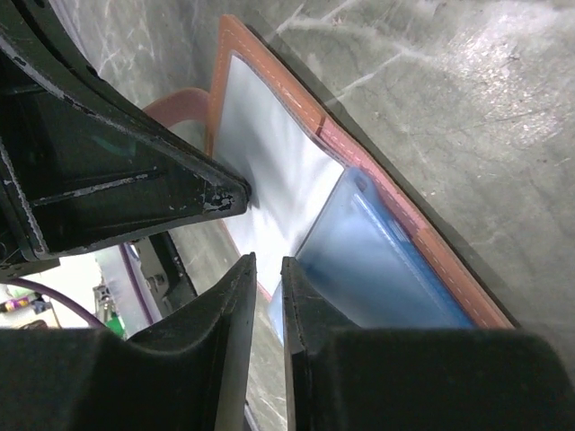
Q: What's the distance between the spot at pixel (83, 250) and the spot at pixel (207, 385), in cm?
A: 11 centimetres
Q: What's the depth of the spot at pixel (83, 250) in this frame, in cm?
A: 15 centimetres
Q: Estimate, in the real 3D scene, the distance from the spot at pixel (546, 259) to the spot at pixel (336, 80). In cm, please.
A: 7 centimetres
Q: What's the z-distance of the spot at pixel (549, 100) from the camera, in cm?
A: 7 centimetres
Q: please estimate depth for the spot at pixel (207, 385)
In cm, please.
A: 6 centimetres
